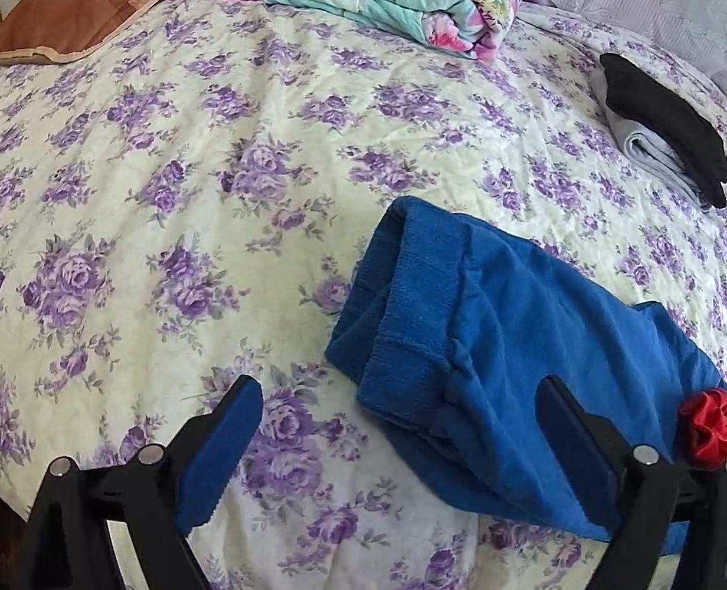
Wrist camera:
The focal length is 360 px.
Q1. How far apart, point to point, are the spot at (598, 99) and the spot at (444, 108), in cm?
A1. 36.4 cm

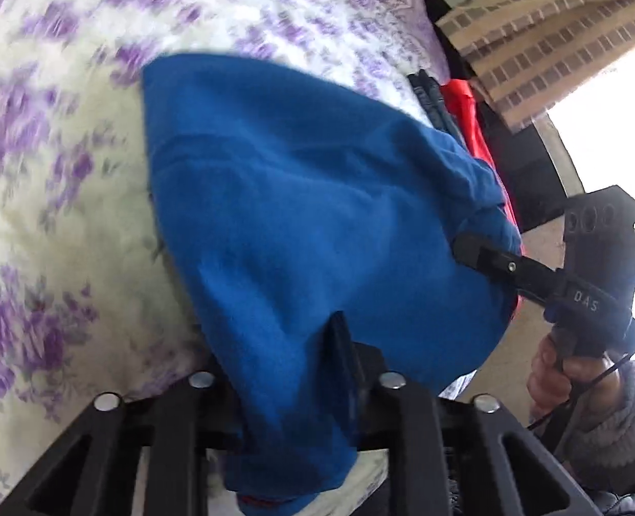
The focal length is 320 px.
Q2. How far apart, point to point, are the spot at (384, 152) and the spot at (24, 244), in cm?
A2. 16.9 cm

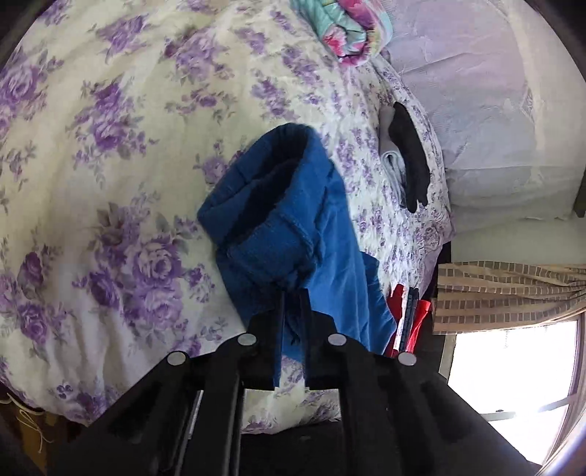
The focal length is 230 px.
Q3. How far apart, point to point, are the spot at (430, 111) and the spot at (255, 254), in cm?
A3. 87.1 cm

